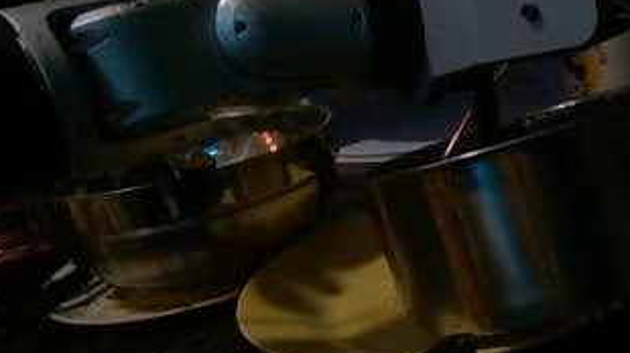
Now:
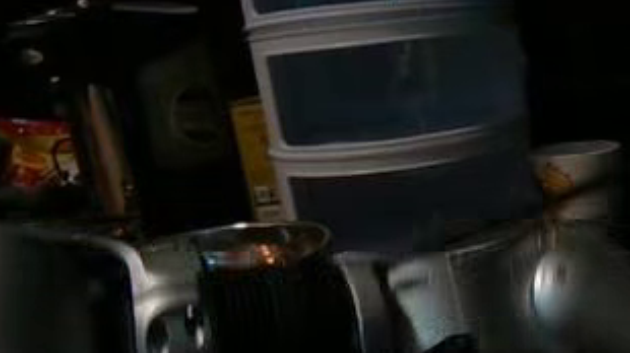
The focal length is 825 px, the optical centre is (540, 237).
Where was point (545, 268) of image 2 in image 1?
moved
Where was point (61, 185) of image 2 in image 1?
hidden
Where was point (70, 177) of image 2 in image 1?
hidden
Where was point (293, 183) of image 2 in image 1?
hidden
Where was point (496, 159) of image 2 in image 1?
hidden
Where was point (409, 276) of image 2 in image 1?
moved
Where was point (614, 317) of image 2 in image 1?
moved
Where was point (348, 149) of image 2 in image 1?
hidden
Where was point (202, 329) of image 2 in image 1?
moved
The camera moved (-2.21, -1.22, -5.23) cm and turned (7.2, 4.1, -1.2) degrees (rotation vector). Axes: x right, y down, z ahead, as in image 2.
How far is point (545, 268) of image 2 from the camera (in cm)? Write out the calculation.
In image 1: it moved, so can't triangulate
Estimated depth: about 25.3 cm
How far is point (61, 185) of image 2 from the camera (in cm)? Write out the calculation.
In image 1: hidden, so can't triangulate
Estimated depth: about 97.4 cm
